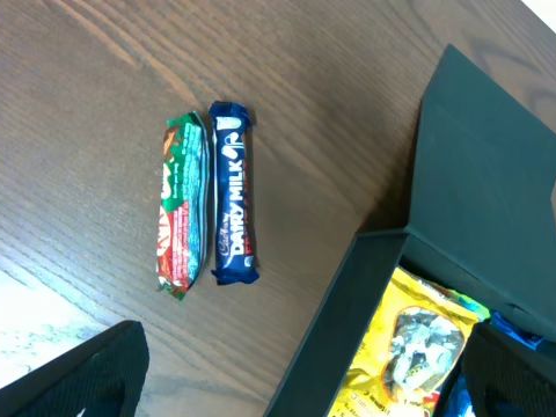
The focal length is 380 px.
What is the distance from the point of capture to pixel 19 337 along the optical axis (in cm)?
27.2

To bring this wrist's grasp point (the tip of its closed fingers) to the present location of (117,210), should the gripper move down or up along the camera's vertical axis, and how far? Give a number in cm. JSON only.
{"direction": "up", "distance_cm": 3.3}

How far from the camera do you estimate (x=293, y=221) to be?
1.097ft

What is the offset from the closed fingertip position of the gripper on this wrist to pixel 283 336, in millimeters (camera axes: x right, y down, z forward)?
(-1, 76, 227)

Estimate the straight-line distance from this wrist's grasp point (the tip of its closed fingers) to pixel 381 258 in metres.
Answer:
0.204

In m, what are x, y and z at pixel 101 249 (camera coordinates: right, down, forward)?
(-0.132, 0.031, 0.291)

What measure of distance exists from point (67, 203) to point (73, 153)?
0.038 m

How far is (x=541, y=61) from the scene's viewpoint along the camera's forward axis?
0.441 meters

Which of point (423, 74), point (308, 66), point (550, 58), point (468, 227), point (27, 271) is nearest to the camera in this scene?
point (27, 271)

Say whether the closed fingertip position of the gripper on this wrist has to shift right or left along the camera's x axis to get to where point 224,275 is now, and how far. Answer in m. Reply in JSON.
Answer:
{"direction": "left", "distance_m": 0.047}

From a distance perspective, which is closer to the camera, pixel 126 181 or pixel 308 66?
pixel 126 181

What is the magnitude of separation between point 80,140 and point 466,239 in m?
0.314

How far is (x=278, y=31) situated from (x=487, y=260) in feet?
0.897

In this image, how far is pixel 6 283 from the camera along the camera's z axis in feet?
0.896

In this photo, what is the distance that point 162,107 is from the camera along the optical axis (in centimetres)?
31.4

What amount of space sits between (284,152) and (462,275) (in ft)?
0.599

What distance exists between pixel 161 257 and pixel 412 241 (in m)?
0.186

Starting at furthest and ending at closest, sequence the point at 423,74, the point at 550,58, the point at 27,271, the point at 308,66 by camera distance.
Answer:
the point at 550,58, the point at 423,74, the point at 308,66, the point at 27,271

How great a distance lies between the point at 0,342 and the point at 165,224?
0.136 metres

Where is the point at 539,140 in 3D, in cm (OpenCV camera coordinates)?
(31.1, -8.1, 42.5)

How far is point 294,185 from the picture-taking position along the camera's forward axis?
0.338m

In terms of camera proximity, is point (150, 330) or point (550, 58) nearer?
point (150, 330)

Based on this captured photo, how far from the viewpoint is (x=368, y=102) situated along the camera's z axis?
36.8 centimetres

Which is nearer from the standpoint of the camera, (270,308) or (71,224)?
(71,224)

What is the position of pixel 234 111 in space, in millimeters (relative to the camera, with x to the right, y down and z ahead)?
(-34, -77, 304)

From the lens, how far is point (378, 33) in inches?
14.92

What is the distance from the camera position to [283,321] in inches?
12.71
